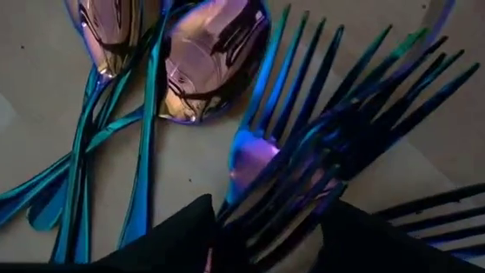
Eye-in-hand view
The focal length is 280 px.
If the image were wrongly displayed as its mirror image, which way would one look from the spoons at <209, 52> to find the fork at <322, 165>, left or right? left
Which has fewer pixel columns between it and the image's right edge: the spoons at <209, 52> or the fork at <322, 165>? the fork
